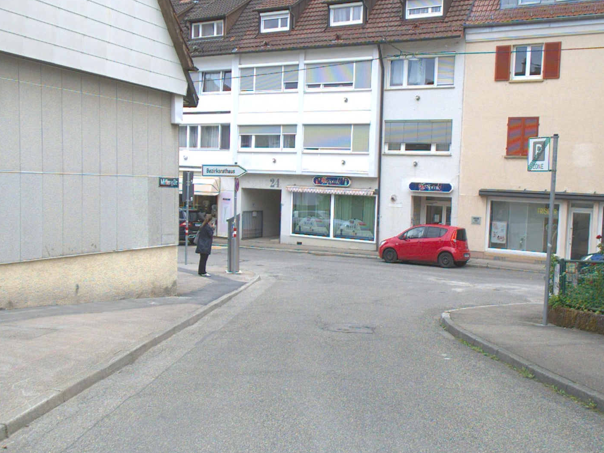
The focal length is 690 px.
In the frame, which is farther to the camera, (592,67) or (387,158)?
(387,158)

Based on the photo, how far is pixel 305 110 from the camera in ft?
110

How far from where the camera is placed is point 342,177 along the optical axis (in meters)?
32.5

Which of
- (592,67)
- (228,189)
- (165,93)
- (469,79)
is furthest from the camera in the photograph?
(228,189)

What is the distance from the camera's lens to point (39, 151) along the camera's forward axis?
1050cm

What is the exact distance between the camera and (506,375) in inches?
318

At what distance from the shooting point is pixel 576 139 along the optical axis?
89.1 feet

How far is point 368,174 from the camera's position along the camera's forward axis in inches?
1253

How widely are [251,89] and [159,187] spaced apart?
22932 millimetres

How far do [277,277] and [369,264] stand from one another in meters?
5.54

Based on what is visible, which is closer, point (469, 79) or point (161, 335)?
point (161, 335)

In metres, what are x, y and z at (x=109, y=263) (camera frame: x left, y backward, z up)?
(3.32, -12.00, -0.61)

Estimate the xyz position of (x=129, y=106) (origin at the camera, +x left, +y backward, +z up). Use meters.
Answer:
(3.04, -12.30, 2.03)

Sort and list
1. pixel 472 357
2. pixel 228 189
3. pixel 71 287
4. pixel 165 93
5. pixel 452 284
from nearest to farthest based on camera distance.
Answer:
1. pixel 472 357
2. pixel 71 287
3. pixel 165 93
4. pixel 452 284
5. pixel 228 189

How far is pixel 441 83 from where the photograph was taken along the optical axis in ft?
99.2

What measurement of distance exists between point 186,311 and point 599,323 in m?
6.70

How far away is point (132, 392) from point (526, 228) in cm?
2478

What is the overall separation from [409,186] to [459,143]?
2940 mm

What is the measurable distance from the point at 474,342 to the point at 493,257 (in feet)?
64.6

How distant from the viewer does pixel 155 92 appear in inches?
507

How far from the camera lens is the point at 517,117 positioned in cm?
2834

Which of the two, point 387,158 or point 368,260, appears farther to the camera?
point 387,158

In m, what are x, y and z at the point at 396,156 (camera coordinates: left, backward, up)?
(-4.27, -31.36, 3.04)
